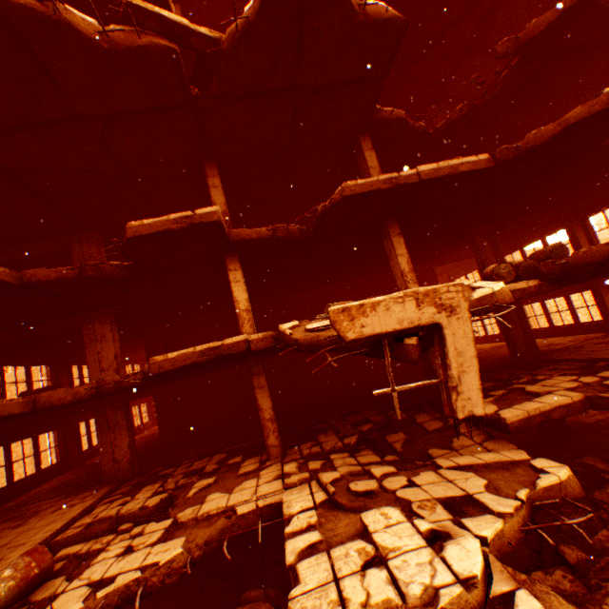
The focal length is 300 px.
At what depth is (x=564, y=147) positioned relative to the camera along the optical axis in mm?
7543

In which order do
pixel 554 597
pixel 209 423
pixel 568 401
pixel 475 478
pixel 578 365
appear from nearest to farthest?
pixel 554 597, pixel 475 478, pixel 568 401, pixel 578 365, pixel 209 423

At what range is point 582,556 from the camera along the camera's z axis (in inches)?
220

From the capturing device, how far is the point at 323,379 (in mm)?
15969

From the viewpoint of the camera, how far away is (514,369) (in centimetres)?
1111

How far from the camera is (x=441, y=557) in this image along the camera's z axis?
3256 millimetres

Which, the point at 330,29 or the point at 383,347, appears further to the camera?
the point at 330,29

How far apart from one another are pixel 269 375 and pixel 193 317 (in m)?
4.97

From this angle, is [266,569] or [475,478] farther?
[266,569]

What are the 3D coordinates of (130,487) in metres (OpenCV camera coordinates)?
(-5.09, 5.37, 8.93)

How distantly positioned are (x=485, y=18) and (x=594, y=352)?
38.7 ft

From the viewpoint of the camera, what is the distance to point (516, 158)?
7.56 meters

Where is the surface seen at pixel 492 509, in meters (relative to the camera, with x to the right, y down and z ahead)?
(2.58, 2.81, 4.18)

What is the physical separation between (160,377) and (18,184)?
21.4ft

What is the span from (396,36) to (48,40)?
6.91 m

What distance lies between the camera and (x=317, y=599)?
309cm

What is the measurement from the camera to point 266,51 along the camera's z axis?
6.49 m

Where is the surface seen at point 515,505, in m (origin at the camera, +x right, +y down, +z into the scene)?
(2.93, 2.80, 4.23)

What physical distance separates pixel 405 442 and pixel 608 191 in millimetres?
12957

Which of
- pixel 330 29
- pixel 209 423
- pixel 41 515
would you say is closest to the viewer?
pixel 330 29

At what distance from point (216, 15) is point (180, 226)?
946cm

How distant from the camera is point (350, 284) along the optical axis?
56.0ft

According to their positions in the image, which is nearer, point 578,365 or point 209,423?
point 578,365
